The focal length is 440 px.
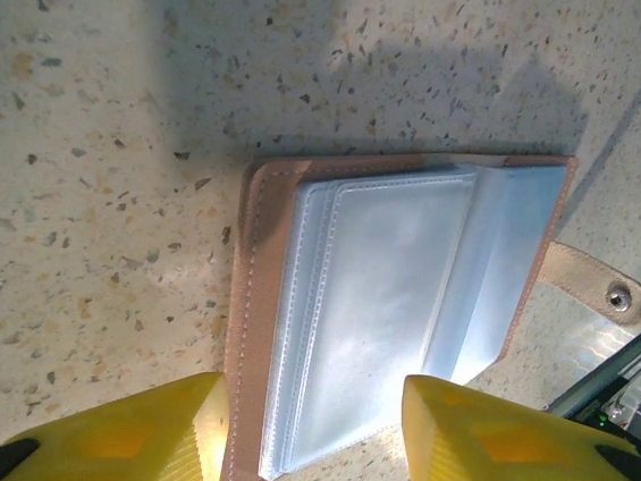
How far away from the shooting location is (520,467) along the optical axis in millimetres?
59

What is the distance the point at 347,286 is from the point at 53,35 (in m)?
0.08

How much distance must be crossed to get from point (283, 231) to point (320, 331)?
0.03 meters

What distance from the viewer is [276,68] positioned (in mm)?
92

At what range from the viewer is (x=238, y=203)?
0.10 metres

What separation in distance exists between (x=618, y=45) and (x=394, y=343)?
15.6 cm

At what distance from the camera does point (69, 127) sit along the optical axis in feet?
0.24

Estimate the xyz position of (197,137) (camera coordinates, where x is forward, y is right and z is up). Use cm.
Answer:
(8.8, -2.5, 2.1)

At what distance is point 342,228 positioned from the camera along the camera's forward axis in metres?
0.11

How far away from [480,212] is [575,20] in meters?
0.08

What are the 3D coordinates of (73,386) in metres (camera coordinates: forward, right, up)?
(0.092, -0.053, -0.031)

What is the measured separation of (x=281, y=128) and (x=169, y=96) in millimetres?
26

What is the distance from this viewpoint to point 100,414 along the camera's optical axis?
0.232 ft

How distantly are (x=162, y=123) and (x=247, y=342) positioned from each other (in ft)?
0.18

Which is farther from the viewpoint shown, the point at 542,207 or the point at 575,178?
the point at 575,178

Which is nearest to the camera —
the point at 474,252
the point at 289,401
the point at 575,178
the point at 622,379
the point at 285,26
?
the point at 285,26

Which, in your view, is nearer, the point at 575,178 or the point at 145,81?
the point at 145,81

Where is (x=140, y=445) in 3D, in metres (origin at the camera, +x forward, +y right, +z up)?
(0.069, -0.028, -0.032)

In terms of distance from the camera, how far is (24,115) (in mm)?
68

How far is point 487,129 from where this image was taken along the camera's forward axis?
5.86 inches

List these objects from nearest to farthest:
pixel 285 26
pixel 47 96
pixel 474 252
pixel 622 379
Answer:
pixel 47 96 → pixel 285 26 → pixel 474 252 → pixel 622 379

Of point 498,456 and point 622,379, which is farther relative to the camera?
point 622,379

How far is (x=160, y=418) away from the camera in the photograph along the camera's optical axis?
7.0 cm
